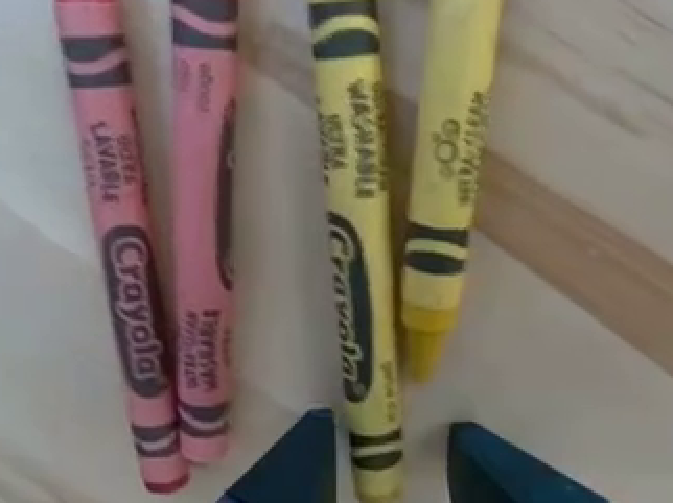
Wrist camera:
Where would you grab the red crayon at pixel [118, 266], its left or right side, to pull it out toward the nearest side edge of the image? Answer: left
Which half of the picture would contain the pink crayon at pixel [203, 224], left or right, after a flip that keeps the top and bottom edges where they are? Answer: right
